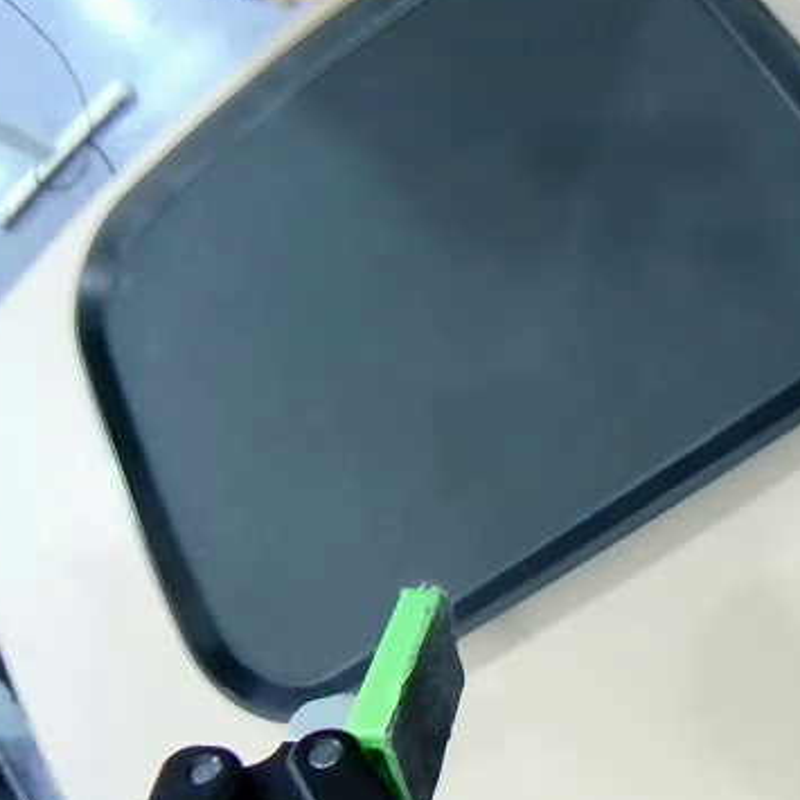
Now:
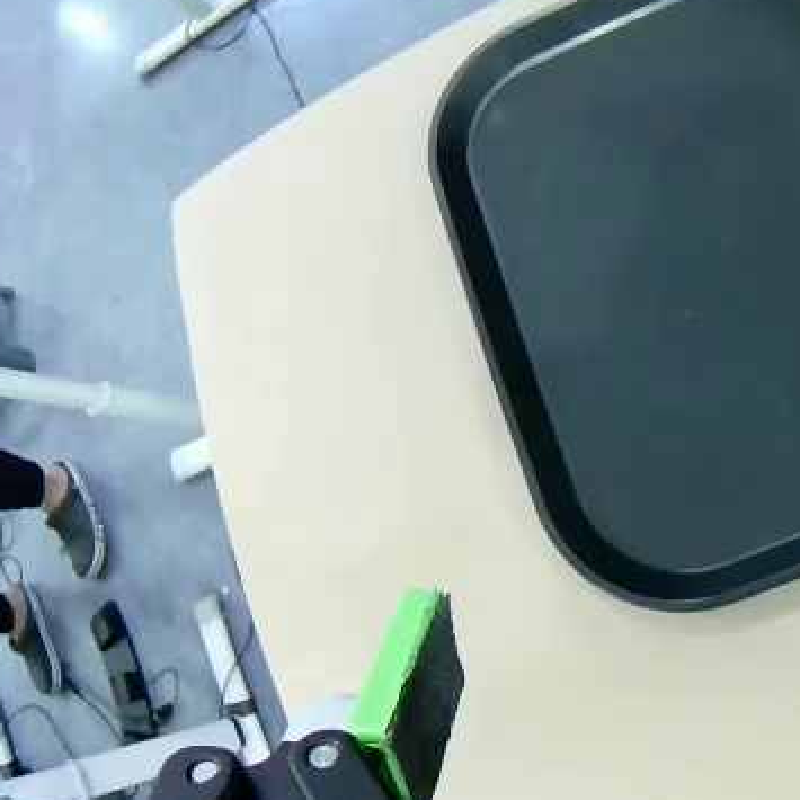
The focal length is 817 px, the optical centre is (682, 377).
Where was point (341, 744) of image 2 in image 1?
on the gripper
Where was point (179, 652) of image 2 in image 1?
hidden
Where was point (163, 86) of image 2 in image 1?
[24, 232]
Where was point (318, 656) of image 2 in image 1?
[85, 777]
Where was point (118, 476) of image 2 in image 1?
hidden
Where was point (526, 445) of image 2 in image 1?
[163, 581]
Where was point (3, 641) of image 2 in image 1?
out of view
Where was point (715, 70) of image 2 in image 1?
[276, 195]
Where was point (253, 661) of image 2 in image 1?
hidden
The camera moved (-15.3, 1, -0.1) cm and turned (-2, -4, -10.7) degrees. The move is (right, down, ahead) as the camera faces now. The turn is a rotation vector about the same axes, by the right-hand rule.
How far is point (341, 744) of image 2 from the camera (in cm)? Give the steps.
Same point in image 1: it moves with the camera, so can't triangulate
Depth by eye ≈ 8.8 cm
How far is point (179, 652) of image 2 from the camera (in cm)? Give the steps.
Same point in image 1: hidden, so can't triangulate
Depth by eye ≈ 131.9 cm
